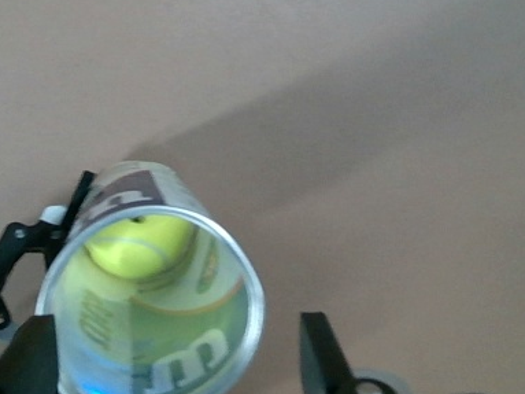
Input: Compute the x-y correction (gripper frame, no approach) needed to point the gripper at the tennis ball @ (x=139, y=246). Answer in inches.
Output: left: 1.2 inches / down: 0.8 inches
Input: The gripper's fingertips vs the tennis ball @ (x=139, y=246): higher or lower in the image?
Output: lower
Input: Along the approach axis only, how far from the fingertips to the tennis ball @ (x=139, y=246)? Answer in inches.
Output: about 5.7 inches
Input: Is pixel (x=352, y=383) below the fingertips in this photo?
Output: yes
